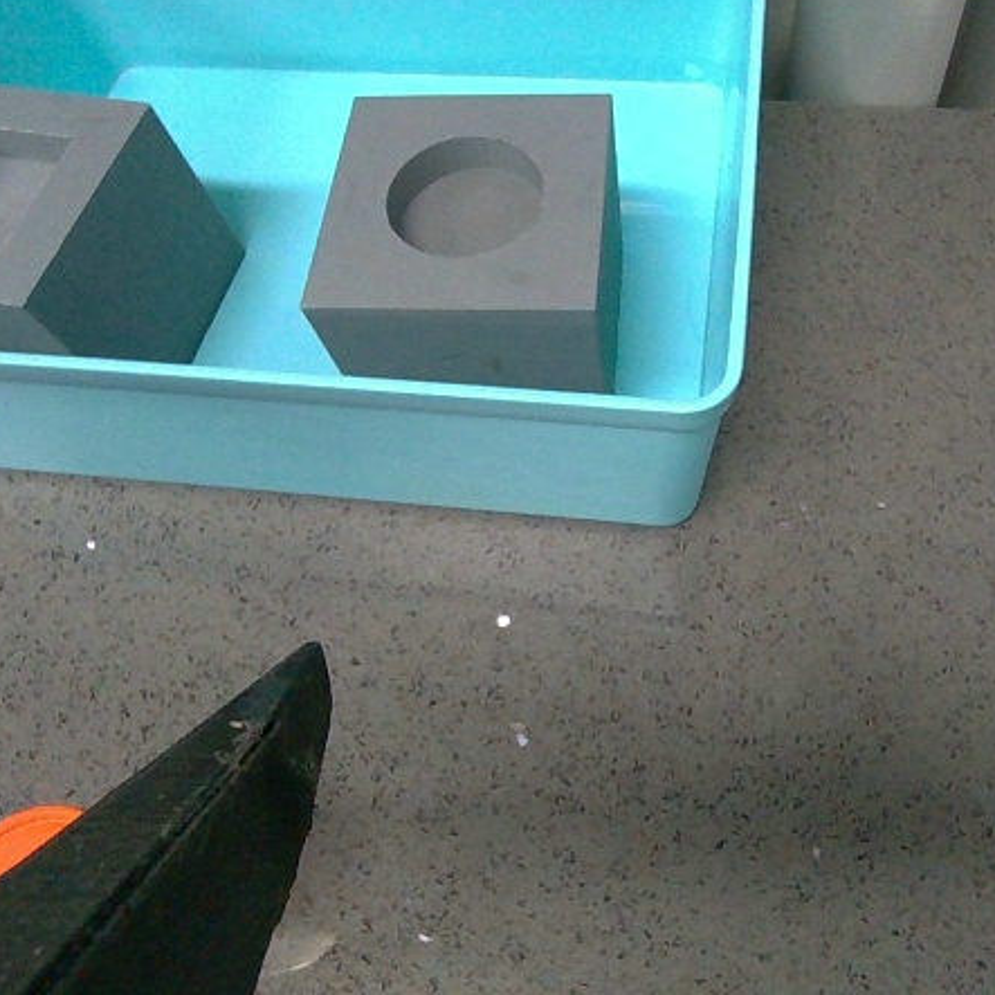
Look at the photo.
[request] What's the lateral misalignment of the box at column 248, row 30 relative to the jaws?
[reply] Left 175 mm
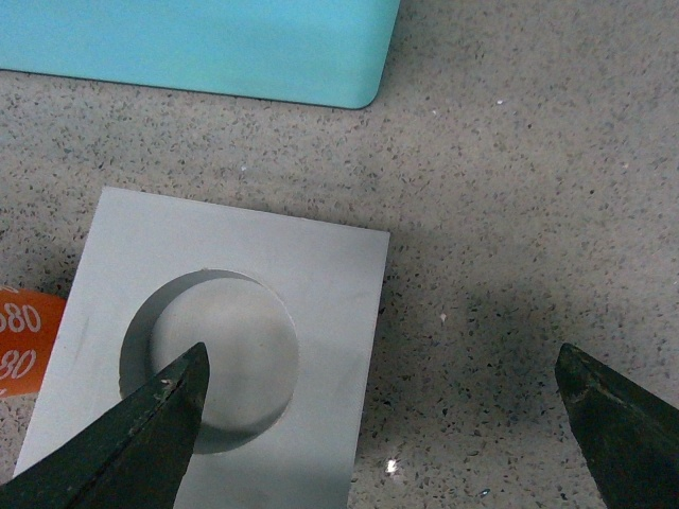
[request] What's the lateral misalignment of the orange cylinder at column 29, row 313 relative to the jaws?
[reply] Left 131 mm
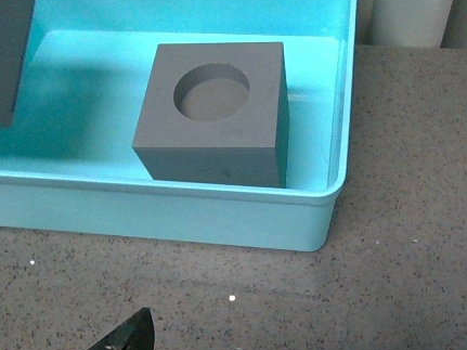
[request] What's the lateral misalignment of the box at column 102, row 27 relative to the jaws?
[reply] Left 193 mm
